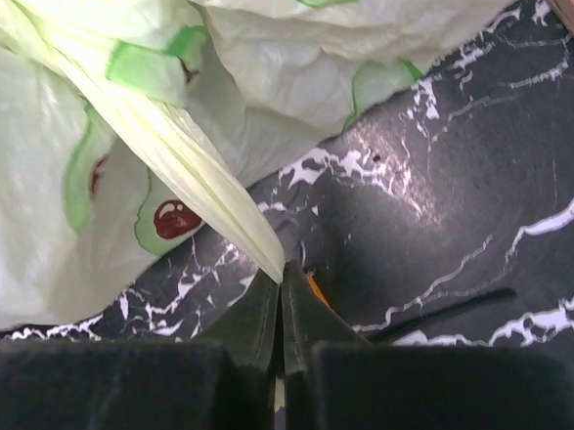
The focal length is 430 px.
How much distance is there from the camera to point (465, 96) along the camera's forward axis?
0.673 ft

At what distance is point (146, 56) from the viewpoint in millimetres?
108

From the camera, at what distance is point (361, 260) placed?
21.9 cm

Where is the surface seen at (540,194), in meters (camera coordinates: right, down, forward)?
(0.124, -0.010, 0.206)

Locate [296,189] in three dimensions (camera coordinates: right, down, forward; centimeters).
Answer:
(0.5, -1.3, 21.9)

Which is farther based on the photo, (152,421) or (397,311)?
(397,311)

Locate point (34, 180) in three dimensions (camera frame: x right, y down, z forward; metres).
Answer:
(-0.069, -0.009, 0.114)

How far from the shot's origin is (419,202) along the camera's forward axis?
0.699 feet

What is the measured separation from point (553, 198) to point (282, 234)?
0.135 m

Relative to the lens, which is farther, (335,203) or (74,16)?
(335,203)

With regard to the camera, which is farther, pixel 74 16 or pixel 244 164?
pixel 244 164

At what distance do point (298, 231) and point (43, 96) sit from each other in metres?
0.137

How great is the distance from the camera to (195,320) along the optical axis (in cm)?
23.3

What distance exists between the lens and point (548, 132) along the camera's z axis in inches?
7.98

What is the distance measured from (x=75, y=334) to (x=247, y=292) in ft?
0.589

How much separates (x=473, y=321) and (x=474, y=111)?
4.14 inches

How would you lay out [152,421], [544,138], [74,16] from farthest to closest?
[544,138], [74,16], [152,421]

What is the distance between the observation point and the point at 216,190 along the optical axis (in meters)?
0.109

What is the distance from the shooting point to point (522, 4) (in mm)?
198

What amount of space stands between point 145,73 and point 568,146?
0.643ft

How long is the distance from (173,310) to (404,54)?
0.175 metres

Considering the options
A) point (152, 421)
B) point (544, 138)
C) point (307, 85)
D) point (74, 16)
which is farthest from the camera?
point (544, 138)

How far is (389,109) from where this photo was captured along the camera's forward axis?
21.0 cm
